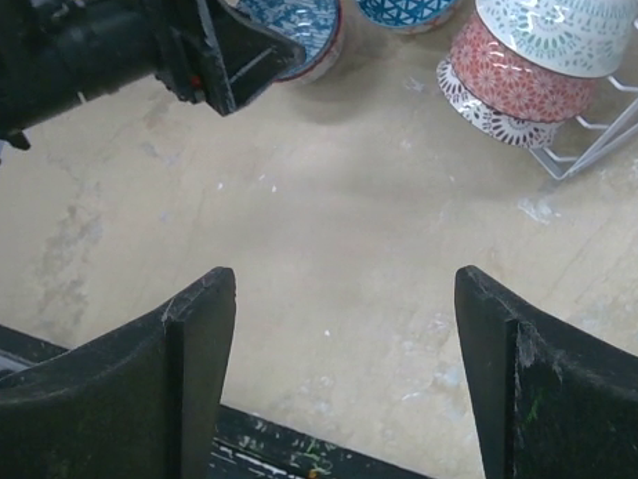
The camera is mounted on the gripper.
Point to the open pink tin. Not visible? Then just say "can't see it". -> can't see it
Point to the rack. Not visible? Then just say "can't see it". -> (x=559, y=173)
